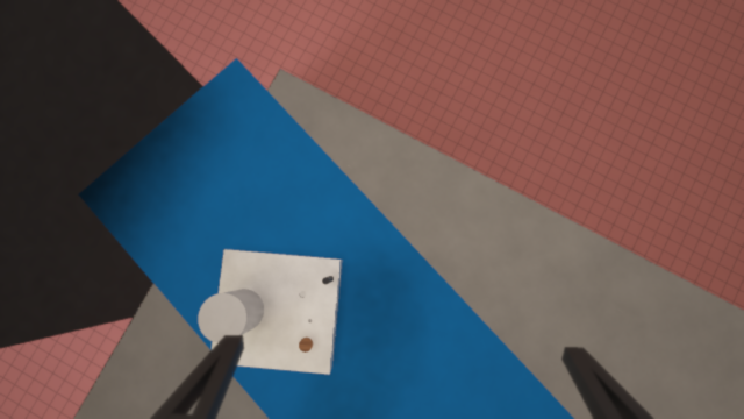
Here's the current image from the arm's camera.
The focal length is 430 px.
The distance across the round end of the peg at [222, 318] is 5.0 cm.
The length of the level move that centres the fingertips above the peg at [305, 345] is 11.6 cm.
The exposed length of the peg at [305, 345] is 0.8 cm.
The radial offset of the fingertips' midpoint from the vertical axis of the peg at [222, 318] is 16.9 cm.
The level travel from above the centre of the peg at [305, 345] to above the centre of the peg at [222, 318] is 8.5 cm.
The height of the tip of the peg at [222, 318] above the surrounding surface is 7.0 cm.
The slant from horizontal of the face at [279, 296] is 0 degrees.
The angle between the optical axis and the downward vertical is 7 degrees.
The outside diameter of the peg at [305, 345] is 1.6 cm.
